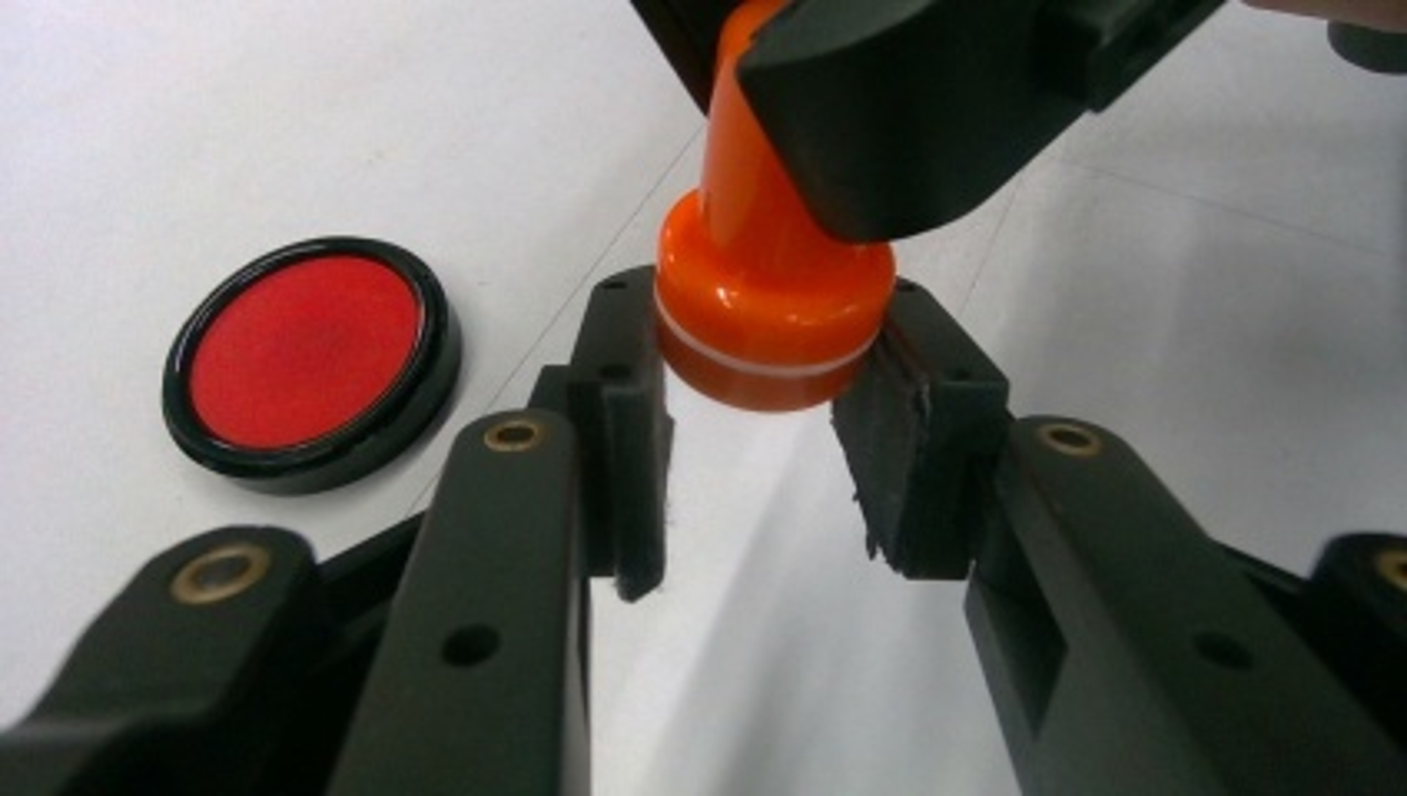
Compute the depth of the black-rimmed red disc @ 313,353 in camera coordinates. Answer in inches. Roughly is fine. approximately 7 in
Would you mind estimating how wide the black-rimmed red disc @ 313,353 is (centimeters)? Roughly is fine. approximately 7 cm
